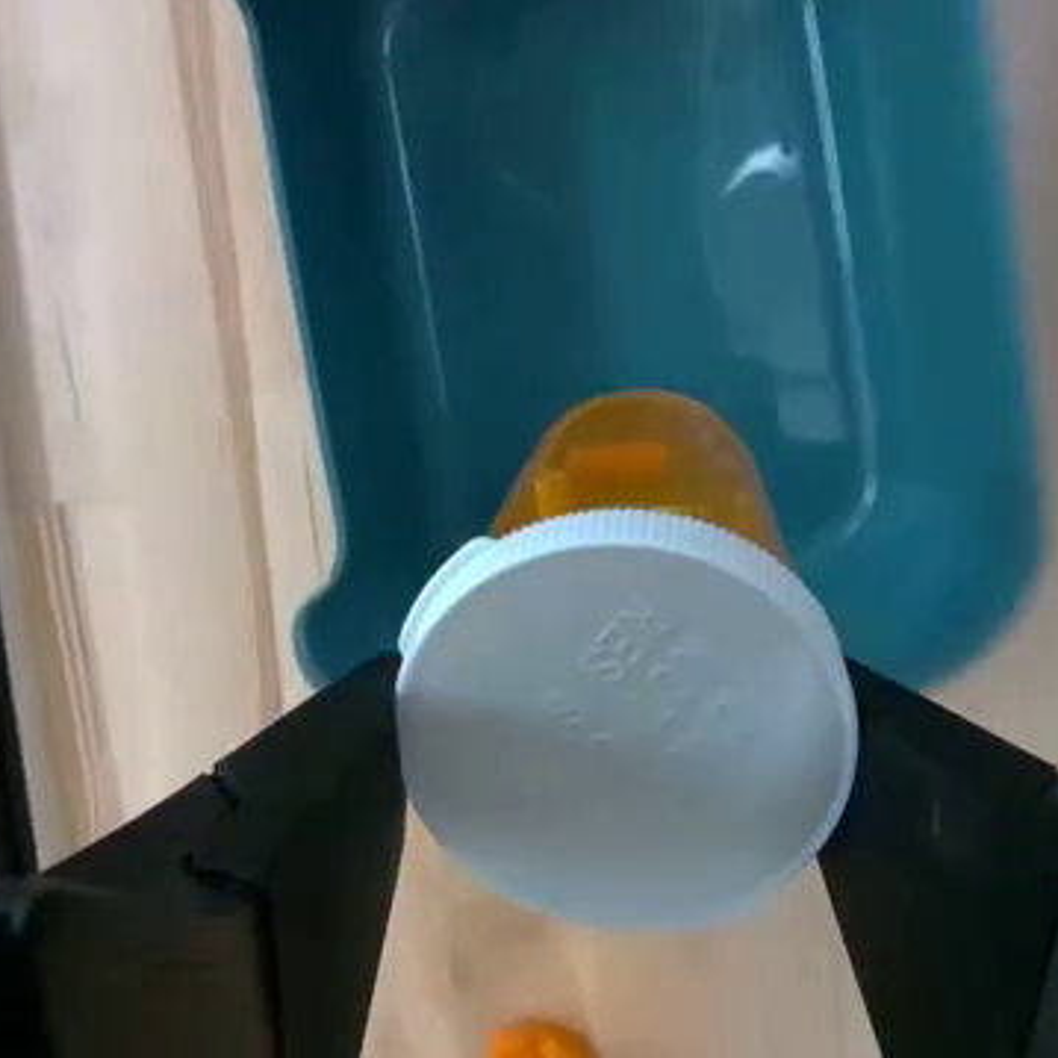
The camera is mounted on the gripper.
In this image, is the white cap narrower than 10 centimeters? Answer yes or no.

Yes.

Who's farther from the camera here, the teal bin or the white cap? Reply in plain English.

That would be the teal bin.

